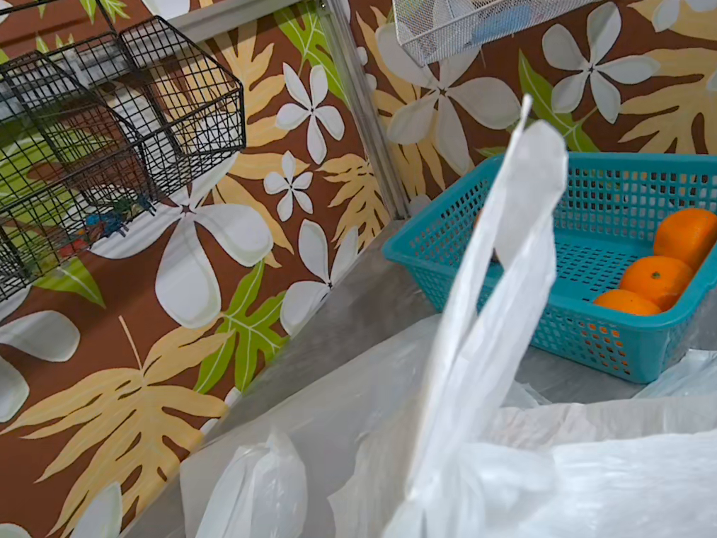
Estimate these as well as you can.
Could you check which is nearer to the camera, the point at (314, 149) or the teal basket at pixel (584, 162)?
The teal basket at pixel (584, 162) is closest.
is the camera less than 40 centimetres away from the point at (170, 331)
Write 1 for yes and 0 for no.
0
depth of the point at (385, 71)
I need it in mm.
809 millimetres.
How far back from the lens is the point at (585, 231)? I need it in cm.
Maybe 60.9 centimetres.
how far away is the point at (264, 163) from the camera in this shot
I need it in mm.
Maybe 713 millimetres.
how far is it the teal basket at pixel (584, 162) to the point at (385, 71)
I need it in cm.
Roughly 38.0 centimetres in a straight line.
